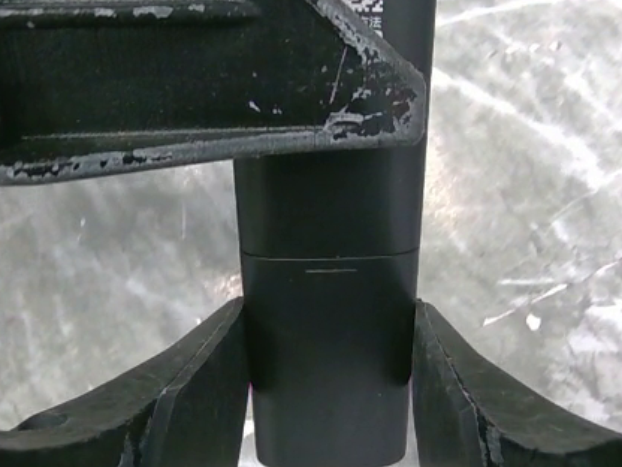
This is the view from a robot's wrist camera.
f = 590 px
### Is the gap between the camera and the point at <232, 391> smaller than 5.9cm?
No

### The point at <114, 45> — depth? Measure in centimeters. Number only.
9.7

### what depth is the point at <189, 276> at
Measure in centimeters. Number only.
28.2

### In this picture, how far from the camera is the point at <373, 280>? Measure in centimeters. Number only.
13.0

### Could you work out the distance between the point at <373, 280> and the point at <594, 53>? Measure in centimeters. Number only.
20.0

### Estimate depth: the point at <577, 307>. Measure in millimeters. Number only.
252

